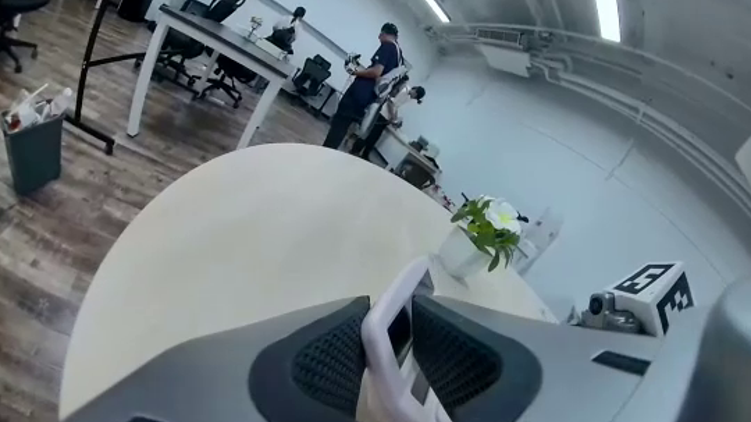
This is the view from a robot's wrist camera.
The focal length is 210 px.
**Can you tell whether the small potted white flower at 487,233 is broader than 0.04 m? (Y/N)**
Y

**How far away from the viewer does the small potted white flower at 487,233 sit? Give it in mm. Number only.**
305

